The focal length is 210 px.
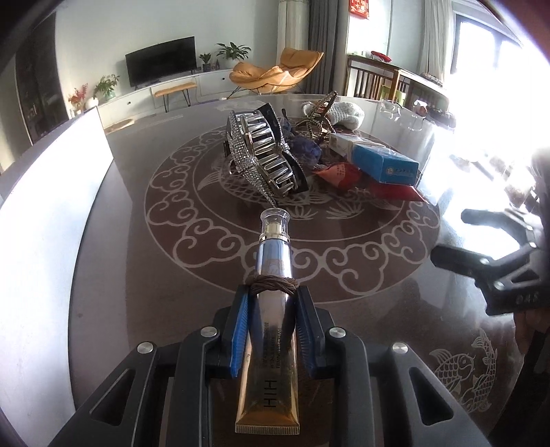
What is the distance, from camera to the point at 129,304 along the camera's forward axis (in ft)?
0.400

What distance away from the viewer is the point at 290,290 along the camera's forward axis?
4.18 inches

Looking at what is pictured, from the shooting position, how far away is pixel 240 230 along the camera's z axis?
0.167 m

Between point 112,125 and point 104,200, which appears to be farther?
point 112,125

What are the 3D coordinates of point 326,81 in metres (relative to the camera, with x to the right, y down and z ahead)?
(0.672, -1.874, 1.939)

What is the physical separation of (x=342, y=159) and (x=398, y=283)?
147 mm

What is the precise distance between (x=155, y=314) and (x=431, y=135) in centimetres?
67.1

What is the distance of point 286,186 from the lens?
0.566 feet

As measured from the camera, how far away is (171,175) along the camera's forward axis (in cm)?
21.9

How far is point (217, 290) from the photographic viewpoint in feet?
0.439

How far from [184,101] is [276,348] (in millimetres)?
2760

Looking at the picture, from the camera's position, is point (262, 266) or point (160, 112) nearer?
point (262, 266)

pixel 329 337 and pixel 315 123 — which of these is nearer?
pixel 329 337

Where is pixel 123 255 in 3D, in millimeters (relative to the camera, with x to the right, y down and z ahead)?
(-123, 14, 148)

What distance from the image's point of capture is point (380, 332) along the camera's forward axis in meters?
0.114

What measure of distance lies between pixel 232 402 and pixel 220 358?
0.172 ft

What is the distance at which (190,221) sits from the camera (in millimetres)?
172
